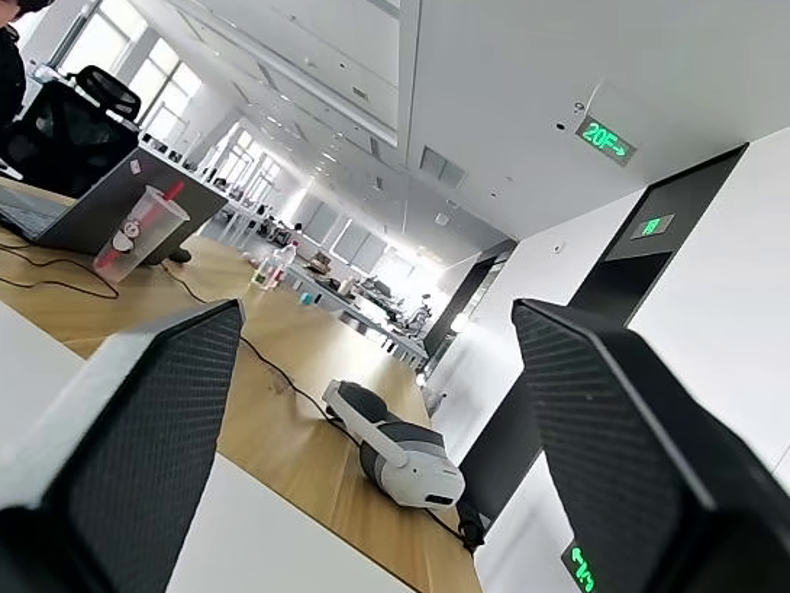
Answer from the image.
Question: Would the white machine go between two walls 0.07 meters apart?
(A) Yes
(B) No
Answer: B

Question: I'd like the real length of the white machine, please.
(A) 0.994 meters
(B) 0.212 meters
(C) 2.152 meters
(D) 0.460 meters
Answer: B

